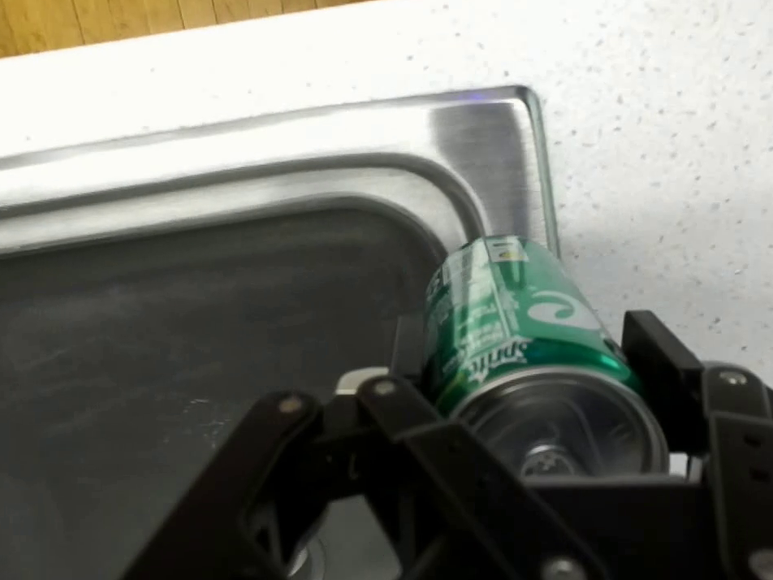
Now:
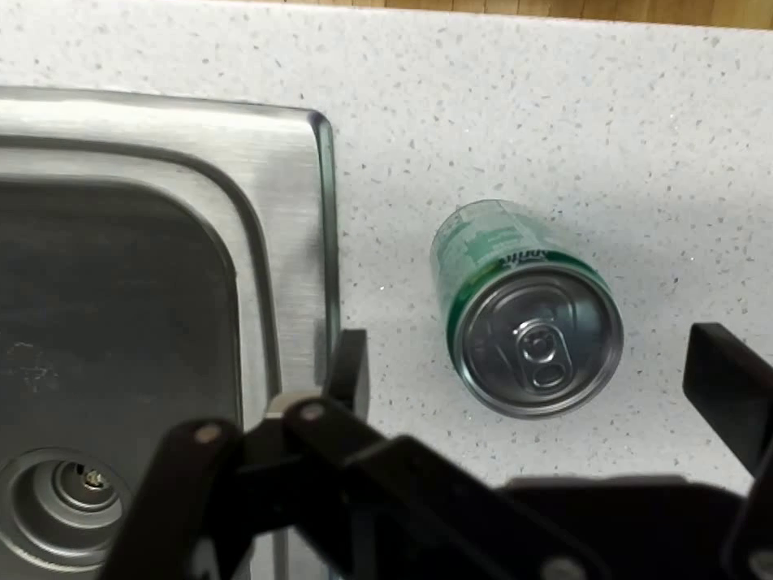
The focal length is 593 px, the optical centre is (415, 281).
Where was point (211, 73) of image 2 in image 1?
[416, 69]
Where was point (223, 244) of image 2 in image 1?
[438, 241]
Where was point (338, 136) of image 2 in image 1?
[546, 106]
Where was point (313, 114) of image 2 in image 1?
[518, 89]
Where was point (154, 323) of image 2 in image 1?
[324, 355]
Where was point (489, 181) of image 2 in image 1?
[699, 123]
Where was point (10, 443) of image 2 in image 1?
hidden
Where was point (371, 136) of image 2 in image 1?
[577, 101]
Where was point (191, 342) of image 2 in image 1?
[362, 368]
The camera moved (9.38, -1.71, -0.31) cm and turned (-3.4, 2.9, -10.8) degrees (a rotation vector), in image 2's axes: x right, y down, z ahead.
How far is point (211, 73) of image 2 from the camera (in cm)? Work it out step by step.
Match in image 1: (416, 69)
Lens distortion: small
With the camera's turn undone = (416, 69) rotated by (3.4, -2.9, 10.8) degrees = (430, 30)
Parallax in x = 430 - 211 = 219 px
Pixels from centre = 430 - 415 = 15 px
Depth = (focal length · move right - pixels from centre · move ahead) / parallax = (593 · 9.38 - 15 · (-0.31)) / 219 = (5562.34 - (-4.65)) / 219 = 5566.99 / 219 = 25.4 cm
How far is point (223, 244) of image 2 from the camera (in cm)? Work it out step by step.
Match in image 1: (438, 241)
Lens distortion: small
With the camera's turn undone = (438, 241) rotated by (3.4, -2.9, 10.8) degrees = (419, 208)
Parallax in x = 419 - 223 = 196 px
Pixels from centre = 419 - 415 = 4 px
Depth = (focal length · move right - pixels from centre · move ahead) / parallax = (593 · 9.38 - 4 · (-0.31)) / 196 = (5562.34 - (-1.24)) / 196 = 5563.58 / 196 = 28.4 cm
